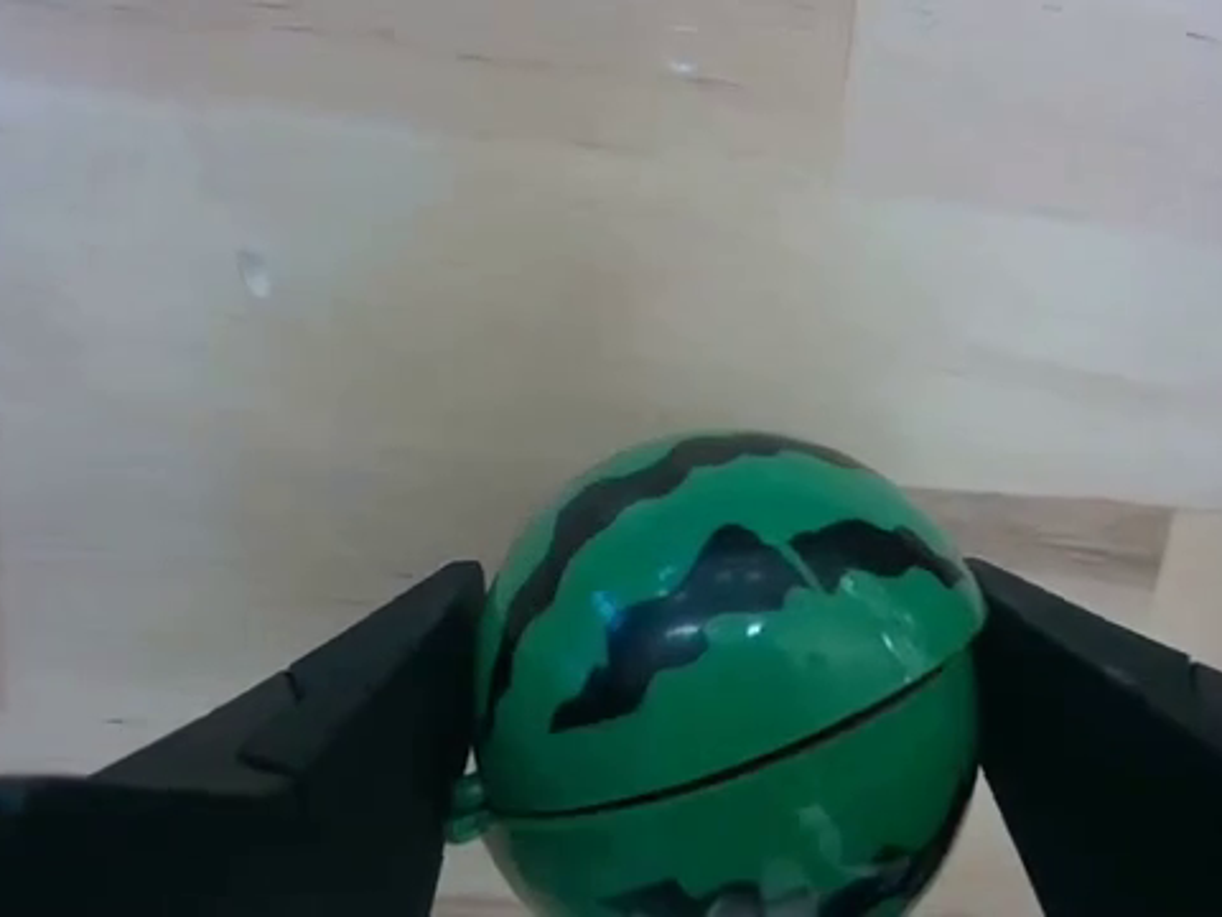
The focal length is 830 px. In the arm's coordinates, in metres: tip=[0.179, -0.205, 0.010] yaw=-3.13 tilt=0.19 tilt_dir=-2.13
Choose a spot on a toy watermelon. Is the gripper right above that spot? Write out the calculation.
Toy watermelon: pixel (731, 668)
Going straight down, the gripper lands at: (734, 594)
Gap right in the picture ≈ -0.007 m
Gap up in the picture ≈ 0.005 m, after correcting for the viewing angle (in raw pixels, the point is below the landing spot)
Picture right, in the arm's axes = (cos(yaw), sin(yaw)) = (cos(-3.13), sin(-3.13)) = (-1.000, -0.012)
Picture up, in the arm's axes = (-sin(yaw), cos(yaw)) = (0.012, -1.000)
Move = gap right × picture right + gap up × picture up = -0.007 × (-1.000, -0.012) + 0.005 × (0.012, -1.000) = (0.007, -0.005) m
Target = tip + move = (0.179, -0.205) + (0.007, -0.005) = (0.186, -0.210) m
Distance to move = √(0.007² + (-0.005)²) = 0.009 m
Lined up (within 0.02 m)? 0.009 < 0.02, so yes
